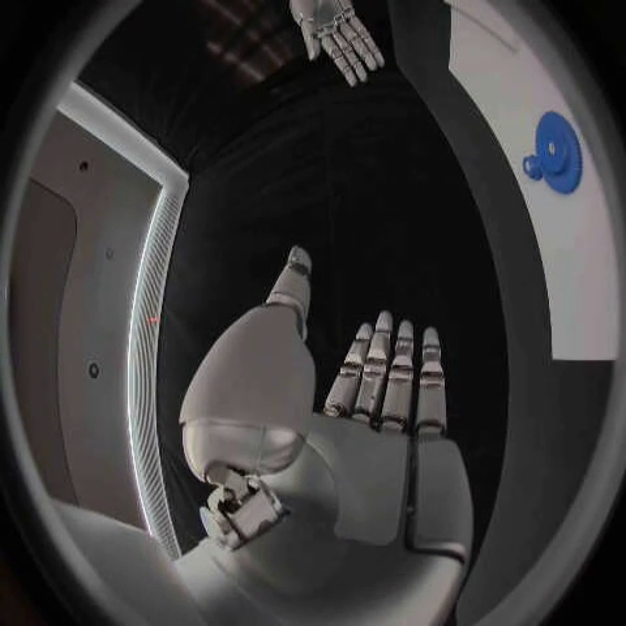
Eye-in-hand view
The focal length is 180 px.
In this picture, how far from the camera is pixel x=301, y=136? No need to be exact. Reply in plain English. Roughly 840 mm.
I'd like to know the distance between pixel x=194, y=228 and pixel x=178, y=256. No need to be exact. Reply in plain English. Roughly 242 mm.
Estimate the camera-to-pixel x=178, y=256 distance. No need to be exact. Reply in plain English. Depth: 1130 mm.
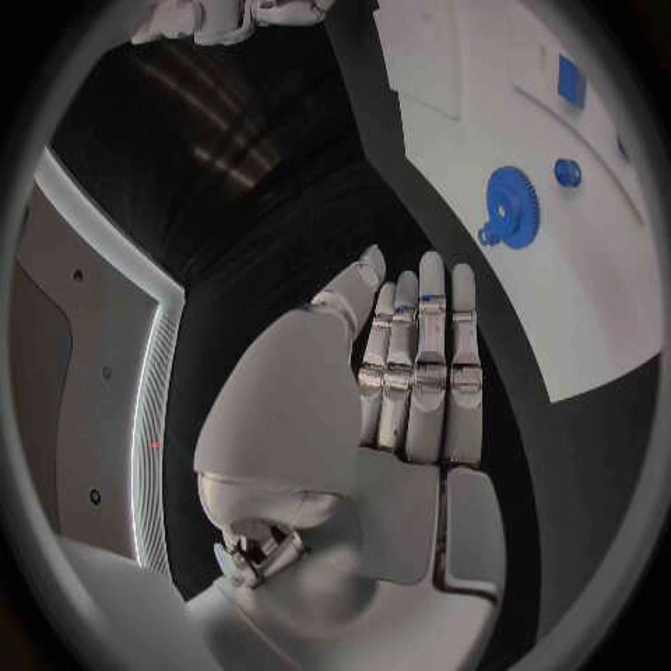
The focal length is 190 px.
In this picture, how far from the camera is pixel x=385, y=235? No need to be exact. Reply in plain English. Roughly 874 mm.
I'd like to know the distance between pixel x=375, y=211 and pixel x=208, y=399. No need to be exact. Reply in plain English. Roughly 1303 mm.
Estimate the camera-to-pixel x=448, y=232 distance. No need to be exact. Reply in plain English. Depth: 269 mm.
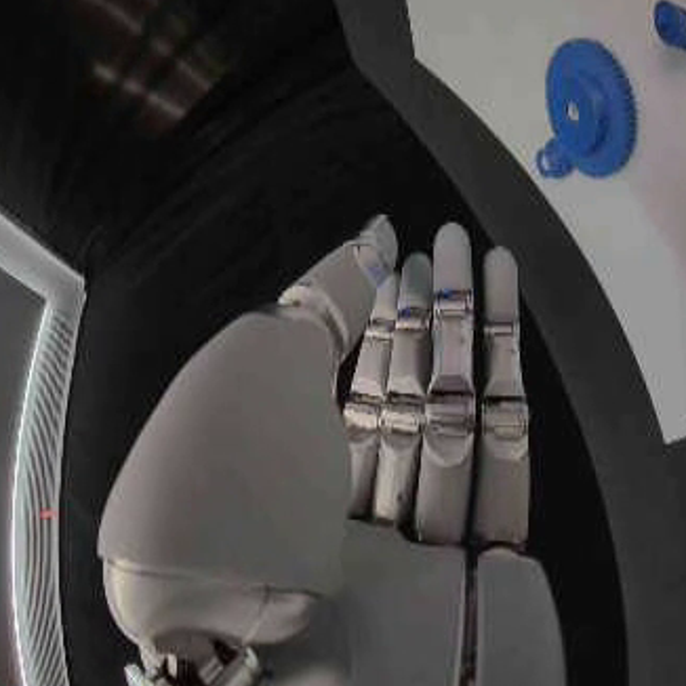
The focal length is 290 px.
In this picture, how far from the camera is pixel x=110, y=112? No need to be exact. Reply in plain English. Roughly 788 mm.
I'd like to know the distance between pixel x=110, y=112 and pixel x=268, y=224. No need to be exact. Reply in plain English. Roughly 831 mm.
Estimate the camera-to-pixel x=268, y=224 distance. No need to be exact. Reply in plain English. Depth: 943 mm.
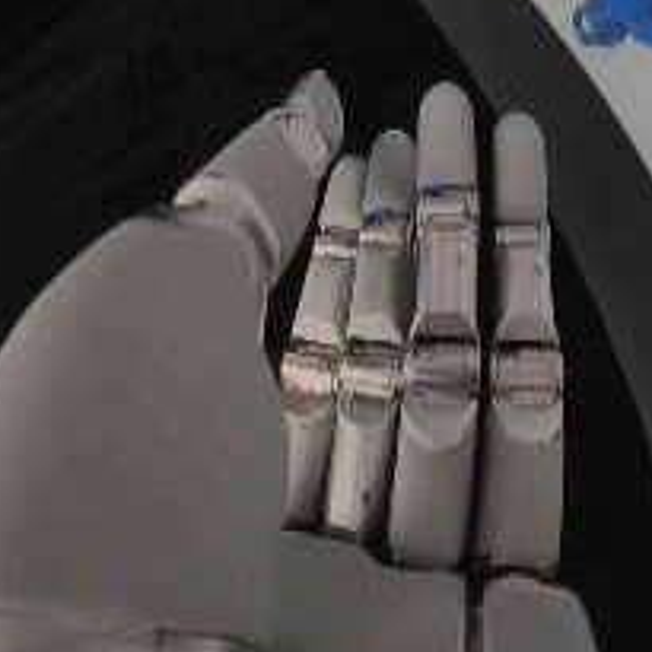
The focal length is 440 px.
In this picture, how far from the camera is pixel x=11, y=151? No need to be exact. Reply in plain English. Roughly 959 mm.
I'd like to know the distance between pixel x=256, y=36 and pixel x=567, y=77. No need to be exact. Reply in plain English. Roughly 834 mm.
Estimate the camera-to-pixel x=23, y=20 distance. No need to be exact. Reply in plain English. Depth: 969 mm.
